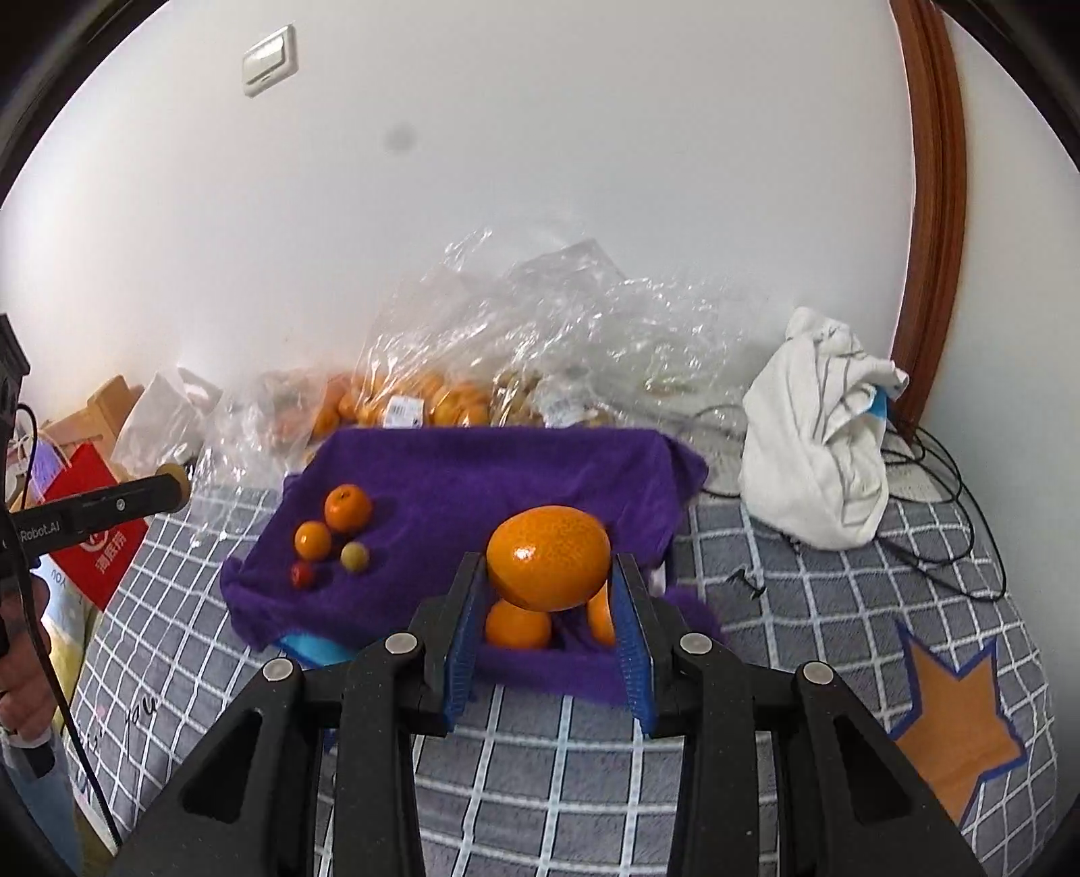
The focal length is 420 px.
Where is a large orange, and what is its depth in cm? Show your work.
Location: (549, 558)
Endpoints: (487, 558), (609, 558)
Size in pixels = 609 - 487 = 122 px
True size ≈ 3.4 cm
Distance from the camera = focal length * true size / size in pixels = 420 * 3.4 / 122 = 11.7 cm
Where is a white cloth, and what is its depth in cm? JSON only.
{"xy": [811, 476], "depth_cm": 24.7}
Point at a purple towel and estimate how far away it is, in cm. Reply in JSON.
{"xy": [440, 488], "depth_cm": 36.5}
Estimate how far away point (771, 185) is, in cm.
33.2
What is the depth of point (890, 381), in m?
0.266
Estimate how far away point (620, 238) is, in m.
0.401
